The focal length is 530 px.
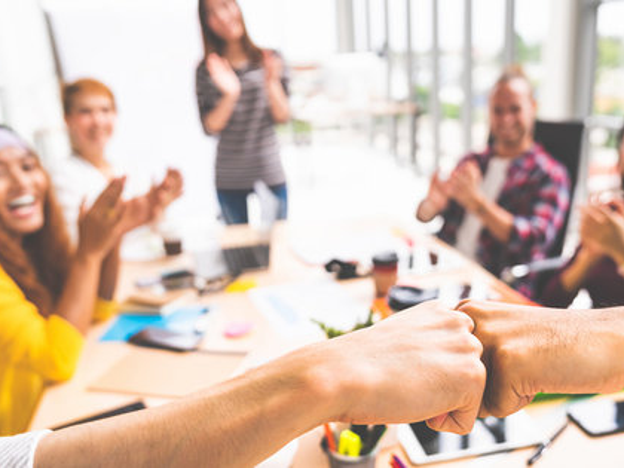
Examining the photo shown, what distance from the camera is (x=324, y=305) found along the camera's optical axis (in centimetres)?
149

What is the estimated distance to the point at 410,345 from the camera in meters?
0.69

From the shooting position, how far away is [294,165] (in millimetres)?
7471

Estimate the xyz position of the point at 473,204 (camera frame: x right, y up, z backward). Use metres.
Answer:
(0.62, 0.11, -2.02)

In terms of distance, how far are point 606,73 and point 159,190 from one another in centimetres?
344

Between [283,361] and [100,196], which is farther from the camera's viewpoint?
[100,196]

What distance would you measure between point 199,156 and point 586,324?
148 inches

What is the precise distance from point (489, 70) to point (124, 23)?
3294 mm

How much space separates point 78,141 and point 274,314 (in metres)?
1.39

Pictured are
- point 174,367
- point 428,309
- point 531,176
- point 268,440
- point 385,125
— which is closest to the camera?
point 268,440

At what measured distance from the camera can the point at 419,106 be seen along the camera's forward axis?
6.36 metres

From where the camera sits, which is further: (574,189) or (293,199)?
(293,199)

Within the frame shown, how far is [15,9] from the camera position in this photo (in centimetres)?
384

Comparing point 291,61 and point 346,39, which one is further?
point 346,39

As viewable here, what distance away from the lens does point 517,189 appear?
2.13 meters

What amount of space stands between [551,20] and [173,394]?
3952 millimetres

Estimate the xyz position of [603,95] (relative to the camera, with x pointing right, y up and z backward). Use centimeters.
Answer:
(214, 101, -383)

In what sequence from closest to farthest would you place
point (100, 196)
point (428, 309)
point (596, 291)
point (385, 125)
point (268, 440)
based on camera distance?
point (268, 440) < point (428, 309) < point (100, 196) < point (596, 291) < point (385, 125)

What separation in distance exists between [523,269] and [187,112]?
2946mm

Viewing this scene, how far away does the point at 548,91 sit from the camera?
402 cm

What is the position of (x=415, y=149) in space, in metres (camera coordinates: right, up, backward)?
(1.34, 1.09, -6.82)

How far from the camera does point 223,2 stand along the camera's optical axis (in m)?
2.17

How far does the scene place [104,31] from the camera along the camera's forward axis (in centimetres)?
377
